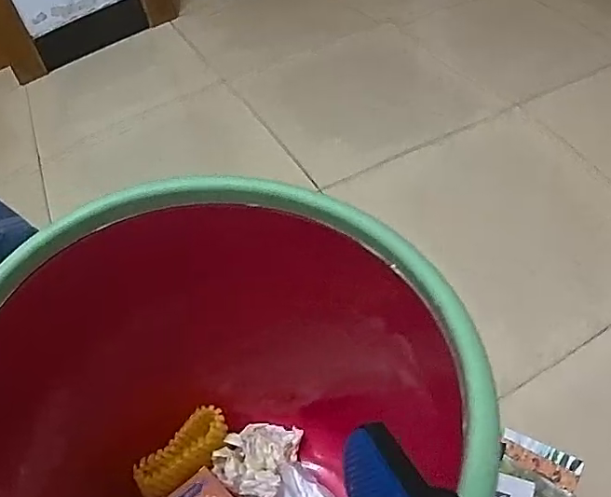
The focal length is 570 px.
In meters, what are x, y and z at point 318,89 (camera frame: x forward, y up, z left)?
(1.286, 0.360, -0.040)

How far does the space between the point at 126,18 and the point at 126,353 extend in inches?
61.43

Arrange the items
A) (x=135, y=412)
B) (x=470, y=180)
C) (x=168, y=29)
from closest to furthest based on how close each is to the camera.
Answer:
(x=135, y=412) → (x=470, y=180) → (x=168, y=29)

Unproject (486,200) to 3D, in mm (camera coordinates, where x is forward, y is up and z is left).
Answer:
(987, 85, -327)

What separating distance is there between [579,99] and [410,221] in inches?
22.03

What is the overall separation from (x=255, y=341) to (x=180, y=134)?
0.98 meters

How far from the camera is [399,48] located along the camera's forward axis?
4.497 ft

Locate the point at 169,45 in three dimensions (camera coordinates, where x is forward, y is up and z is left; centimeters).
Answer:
(156.2, 59.6, 36.9)

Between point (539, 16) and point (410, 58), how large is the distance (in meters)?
0.46

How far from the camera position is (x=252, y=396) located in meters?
0.40

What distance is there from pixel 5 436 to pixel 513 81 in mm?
1259

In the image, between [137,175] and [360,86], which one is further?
[360,86]

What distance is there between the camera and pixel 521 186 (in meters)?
1.00

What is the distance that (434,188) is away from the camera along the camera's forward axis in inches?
40.28

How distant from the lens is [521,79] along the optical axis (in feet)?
4.02

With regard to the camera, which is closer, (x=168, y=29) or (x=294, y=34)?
(x=294, y=34)

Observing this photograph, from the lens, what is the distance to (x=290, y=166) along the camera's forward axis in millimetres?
1116

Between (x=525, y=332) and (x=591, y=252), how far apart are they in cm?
21.1

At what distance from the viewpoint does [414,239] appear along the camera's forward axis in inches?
37.34

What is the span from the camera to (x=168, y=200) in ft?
0.90

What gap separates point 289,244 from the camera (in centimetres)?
27.9

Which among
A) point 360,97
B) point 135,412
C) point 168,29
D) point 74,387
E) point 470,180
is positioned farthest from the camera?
point 168,29

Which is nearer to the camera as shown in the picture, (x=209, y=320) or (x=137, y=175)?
(x=209, y=320)
